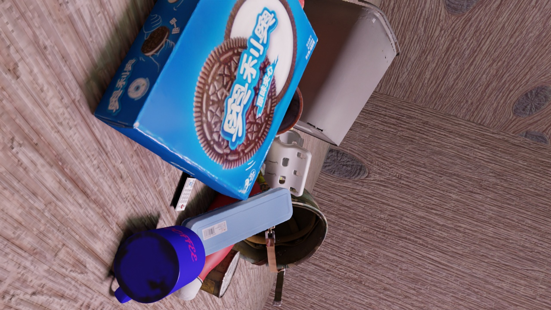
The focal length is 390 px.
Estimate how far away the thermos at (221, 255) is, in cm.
68.4
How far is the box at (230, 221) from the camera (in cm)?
66.6
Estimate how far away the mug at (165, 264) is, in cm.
48.5
